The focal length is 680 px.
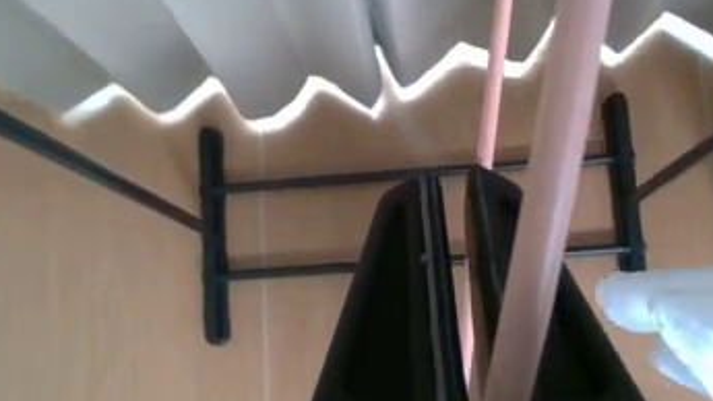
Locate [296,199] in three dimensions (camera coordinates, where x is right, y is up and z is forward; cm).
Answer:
(-10.6, 0.1, 122.9)

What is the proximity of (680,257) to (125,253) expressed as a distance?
98.3 cm

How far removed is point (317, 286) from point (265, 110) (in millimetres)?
321

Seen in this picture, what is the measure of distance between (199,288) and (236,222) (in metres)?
0.134

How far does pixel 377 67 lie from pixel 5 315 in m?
0.794

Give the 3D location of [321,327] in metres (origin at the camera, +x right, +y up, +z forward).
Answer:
(-0.059, -0.221, 1.161)

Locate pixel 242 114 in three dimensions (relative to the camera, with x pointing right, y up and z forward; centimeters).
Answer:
(-19.8, 15.1, 120.9)

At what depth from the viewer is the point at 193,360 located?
1167mm

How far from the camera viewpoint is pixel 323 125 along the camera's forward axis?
1255 mm

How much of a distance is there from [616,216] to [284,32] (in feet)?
2.086

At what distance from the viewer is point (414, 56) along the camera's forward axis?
107.7 centimetres

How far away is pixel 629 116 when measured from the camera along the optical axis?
1.183 m

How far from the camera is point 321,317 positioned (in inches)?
45.85

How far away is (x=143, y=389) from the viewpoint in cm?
116.4

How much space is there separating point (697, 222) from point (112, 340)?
1.045 m

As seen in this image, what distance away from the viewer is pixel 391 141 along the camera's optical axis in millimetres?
1233

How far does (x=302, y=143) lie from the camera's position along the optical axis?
1.251 m

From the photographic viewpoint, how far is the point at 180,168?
1.263 m
